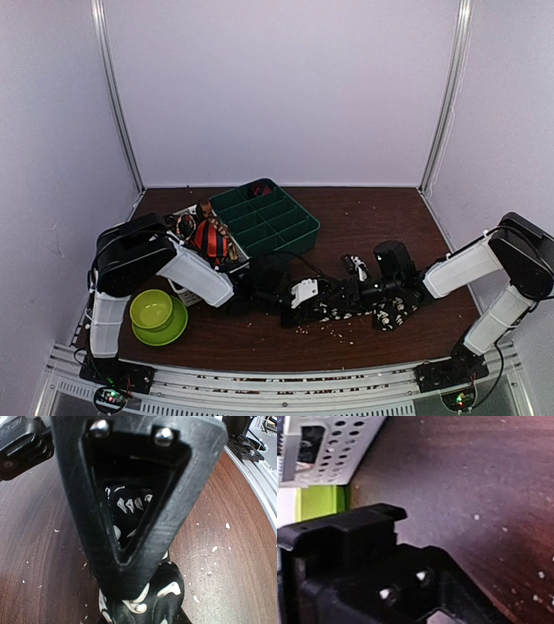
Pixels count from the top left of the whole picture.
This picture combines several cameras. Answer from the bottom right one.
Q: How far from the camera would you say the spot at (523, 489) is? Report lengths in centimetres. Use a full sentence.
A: From the viewpoint of this photo, the spot at (523, 489) is 13.5 centimetres away.
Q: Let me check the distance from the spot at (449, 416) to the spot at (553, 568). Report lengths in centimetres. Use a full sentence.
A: A straight line from the spot at (449, 416) to the spot at (553, 568) would be 10.8 centimetres long.
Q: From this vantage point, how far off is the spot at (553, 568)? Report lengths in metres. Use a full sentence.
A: In camera coordinates, the spot at (553, 568) has a depth of 0.120 metres.
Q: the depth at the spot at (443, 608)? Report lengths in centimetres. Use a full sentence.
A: The estimated depth of the spot at (443, 608) from the camera is 14.8 centimetres.
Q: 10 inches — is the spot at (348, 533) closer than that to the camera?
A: yes
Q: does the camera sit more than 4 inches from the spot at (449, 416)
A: yes
